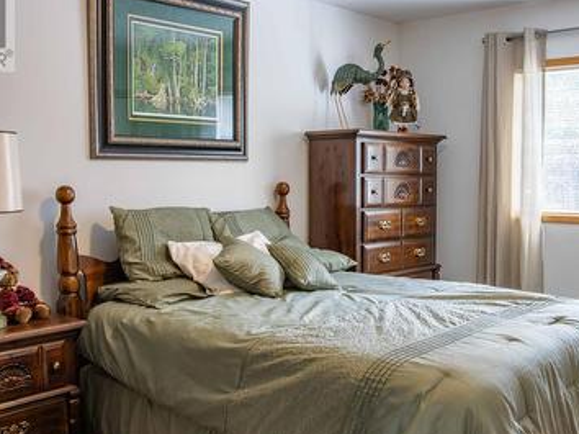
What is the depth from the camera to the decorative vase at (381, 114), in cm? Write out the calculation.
Opposite edges: (380, 102), (381, 130)
Actual size across the line of sight ≈ 19.6 cm
Apparent size = √((381 - 380)² + (130 - 102)²) = 28 px
Focal length ≈ 650 px
Distance = focal length × actual size / apparent size = 650 × 19.6 / 28 = 455.0 cm
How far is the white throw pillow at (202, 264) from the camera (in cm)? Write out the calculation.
Opposite edges: (167, 242), (237, 290)
Actual size across the line of sight ≈ 41.1 cm
Apparent size = √((237 - 167)² + (290 - 242)²) = 85 px
Distance = focal length × actual size / apparent size = 650 × 41.1 / 85 = 314.3 cm
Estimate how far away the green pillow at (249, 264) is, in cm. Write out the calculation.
Opposite edges: (214, 258), (283, 292)
Actual size across the line of sight ≈ 36.3 cm
Apparent size = √((283 - 214)² + (292 - 258)²) = 77 px
Distance = focal length × actual size / apparent size = 650 × 36.3 / 77 = 306.4 cm
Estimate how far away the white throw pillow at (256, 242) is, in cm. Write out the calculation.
Opposite edges: (236, 237), (269, 253)
Actual size across the line of sight ≈ 19.5 cm
Apparent size = √((269 - 236)² + (253 - 237)²) = 37 px
Distance = focal length × actual size / apparent size = 650 × 19.5 / 37 = 342.6 cm
